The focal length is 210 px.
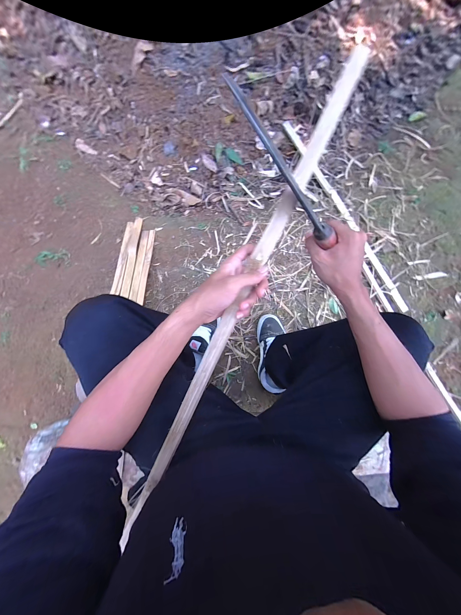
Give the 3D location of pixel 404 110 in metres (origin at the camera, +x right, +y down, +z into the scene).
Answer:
(0.776, -0.881, 0.930)

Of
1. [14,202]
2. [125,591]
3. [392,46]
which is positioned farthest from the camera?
[392,46]

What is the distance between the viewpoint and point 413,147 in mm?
856

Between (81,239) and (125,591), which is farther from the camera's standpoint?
(81,239)

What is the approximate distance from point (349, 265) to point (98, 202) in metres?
0.90

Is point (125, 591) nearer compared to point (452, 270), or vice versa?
point (125, 591)

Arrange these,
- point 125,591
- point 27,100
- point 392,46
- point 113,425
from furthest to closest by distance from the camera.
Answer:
point 392,46
point 27,100
point 113,425
point 125,591

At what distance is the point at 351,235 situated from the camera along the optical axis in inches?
12.27

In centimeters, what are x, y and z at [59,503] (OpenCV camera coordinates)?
(-16.7, 19.1, 20.2)

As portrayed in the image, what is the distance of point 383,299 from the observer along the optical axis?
0.81 metres

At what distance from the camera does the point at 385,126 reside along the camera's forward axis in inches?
36.38

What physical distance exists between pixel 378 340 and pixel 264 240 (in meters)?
0.24

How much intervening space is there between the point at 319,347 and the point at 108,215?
33.99 inches

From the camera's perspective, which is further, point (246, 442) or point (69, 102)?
point (69, 102)

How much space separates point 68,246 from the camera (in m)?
0.78

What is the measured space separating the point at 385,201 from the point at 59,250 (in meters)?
1.27

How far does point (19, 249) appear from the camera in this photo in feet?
2.49

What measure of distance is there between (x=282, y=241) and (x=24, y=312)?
3.288ft

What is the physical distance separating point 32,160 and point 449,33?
1960mm

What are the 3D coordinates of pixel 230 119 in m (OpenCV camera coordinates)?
(-0.001, -0.757, 0.840)

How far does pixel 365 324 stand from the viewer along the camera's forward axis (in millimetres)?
336

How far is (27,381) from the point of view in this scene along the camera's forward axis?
78.4 centimetres

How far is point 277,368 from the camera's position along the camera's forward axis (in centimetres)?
65.2
